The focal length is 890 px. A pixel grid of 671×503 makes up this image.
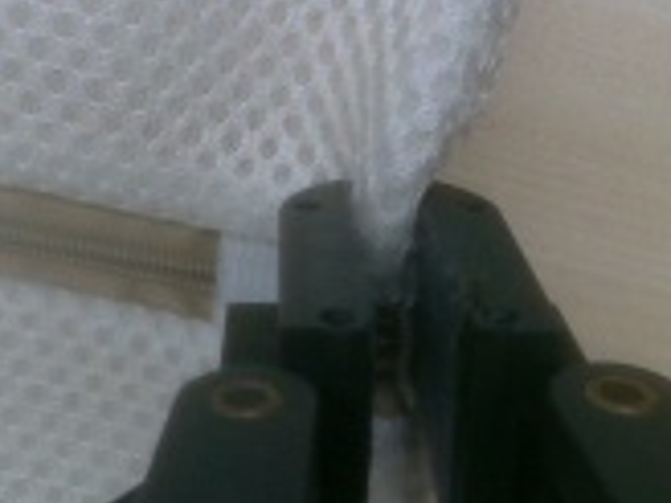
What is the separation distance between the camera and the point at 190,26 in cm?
10.5

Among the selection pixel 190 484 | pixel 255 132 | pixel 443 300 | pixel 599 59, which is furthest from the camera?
pixel 599 59

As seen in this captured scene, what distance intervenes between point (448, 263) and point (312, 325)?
17 mm

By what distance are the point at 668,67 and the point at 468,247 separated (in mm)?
108

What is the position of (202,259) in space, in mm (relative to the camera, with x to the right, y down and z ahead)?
(-17, 1, 115)

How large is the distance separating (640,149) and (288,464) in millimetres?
137

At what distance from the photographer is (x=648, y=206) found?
0.593 ft

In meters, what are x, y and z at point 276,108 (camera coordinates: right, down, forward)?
(-0.007, -0.017, 0.107)

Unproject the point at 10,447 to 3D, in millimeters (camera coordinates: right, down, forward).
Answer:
(-44, 26, 120)

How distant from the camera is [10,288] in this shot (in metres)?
0.115

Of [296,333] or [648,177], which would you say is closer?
[296,333]

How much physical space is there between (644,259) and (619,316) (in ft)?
0.041

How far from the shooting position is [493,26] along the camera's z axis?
0.105 metres

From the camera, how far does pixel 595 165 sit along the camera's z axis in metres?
0.180

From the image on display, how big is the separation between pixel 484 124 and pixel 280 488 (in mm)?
128

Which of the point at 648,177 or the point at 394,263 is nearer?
the point at 394,263

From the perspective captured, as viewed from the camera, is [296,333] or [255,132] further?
[255,132]

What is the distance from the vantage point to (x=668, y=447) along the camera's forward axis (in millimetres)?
66

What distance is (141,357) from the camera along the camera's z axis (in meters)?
0.114

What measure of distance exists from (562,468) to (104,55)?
7.1 cm

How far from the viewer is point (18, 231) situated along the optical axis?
0.394 feet

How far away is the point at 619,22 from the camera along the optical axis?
17.7 cm

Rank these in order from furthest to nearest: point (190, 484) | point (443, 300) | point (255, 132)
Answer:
1. point (255, 132)
2. point (443, 300)
3. point (190, 484)
